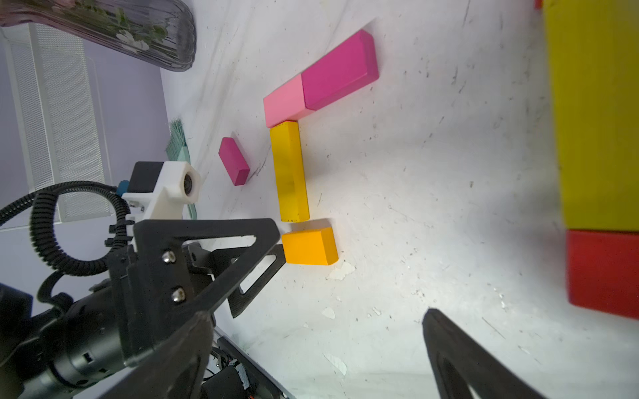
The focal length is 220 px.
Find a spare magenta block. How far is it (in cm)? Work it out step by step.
Position in the image: (235, 161)
Opposite edges: (224, 137), (244, 184)
Apparent size = √((244 − 224)² + (184 − 137)²) = 51 px
Actual size ≈ 6.7 cm
Depth = focal length × actual size ÷ apparent size = 220 × 6.7 ÷ 51 = 28.9 cm
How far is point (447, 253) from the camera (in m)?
0.139
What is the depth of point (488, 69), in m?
0.116
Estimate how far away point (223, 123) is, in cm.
33.6
